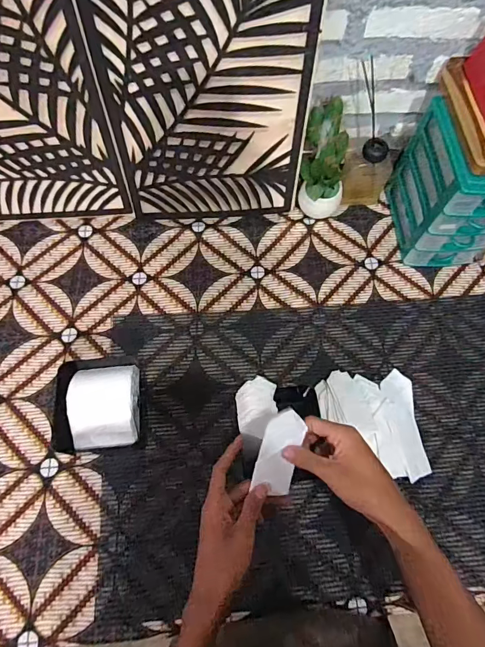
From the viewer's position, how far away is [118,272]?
0.74 meters

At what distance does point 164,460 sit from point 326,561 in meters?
0.27

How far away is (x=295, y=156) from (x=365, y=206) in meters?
0.20

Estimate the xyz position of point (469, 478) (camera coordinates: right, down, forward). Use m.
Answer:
(0.339, 0.232, 0.614)

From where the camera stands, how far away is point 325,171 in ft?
2.39

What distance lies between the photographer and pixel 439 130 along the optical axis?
0.63 meters

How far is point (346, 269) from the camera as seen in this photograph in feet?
2.49

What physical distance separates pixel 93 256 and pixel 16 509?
424 mm

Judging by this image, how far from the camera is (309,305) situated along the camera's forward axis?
725 millimetres

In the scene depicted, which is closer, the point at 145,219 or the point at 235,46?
the point at 235,46

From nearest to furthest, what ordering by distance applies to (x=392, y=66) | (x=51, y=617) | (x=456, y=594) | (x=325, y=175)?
(x=456, y=594)
(x=51, y=617)
(x=392, y=66)
(x=325, y=175)

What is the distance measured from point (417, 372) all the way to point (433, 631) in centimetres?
37.5

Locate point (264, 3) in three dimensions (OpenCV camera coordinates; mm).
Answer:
(27, -396, 509)

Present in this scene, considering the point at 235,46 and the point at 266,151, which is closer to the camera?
the point at 235,46

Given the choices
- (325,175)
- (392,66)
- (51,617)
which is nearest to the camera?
(51,617)

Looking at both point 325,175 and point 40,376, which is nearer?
point 40,376

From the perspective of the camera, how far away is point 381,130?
759mm

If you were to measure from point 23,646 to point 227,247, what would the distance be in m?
0.65

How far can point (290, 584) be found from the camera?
553 mm

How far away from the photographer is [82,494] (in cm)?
58.8

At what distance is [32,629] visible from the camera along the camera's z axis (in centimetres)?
52.2

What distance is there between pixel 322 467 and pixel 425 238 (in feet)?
1.49

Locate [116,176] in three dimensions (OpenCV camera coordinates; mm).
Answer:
(-217, -254, 709)
